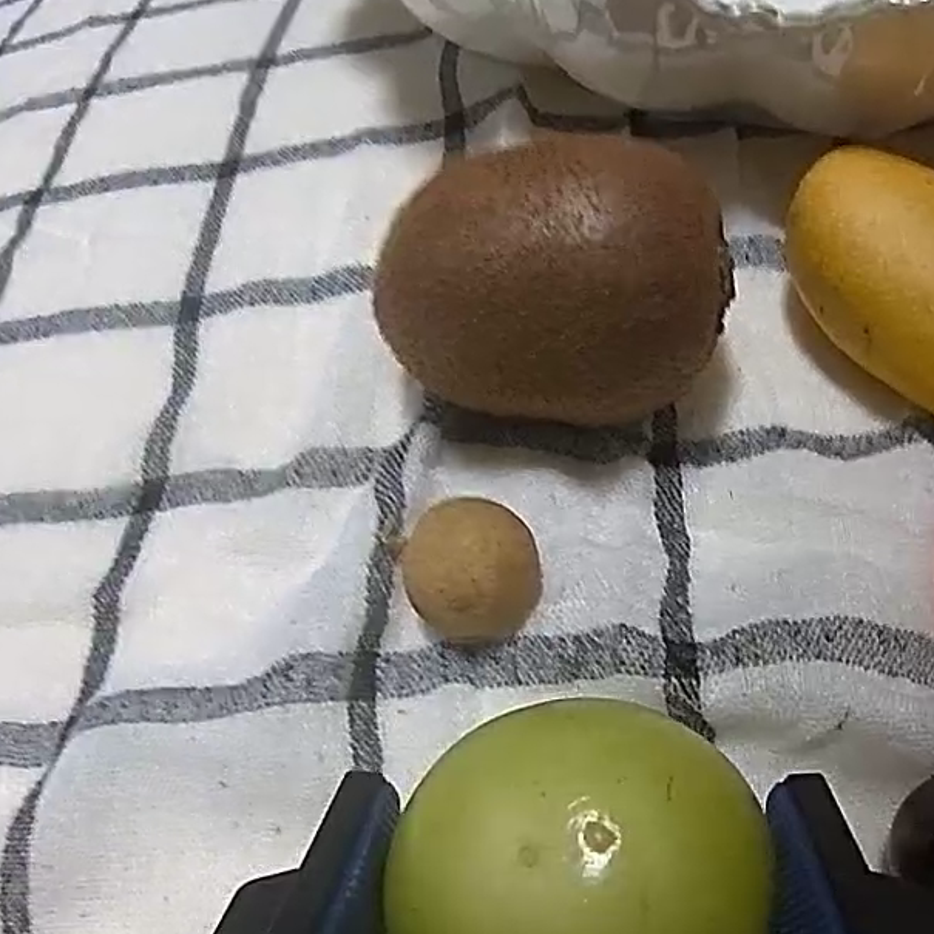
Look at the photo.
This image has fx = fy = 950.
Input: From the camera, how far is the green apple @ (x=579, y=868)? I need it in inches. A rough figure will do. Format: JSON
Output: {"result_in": 4}
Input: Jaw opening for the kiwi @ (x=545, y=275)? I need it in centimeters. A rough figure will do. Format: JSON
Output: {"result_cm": 6}
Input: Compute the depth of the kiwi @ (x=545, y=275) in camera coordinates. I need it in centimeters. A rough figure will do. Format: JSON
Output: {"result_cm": 15}
